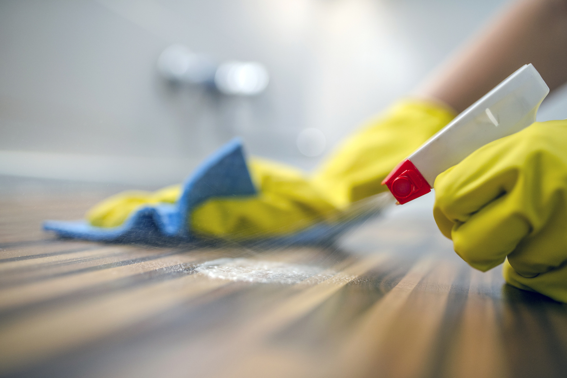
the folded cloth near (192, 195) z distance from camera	33.2 centimeters
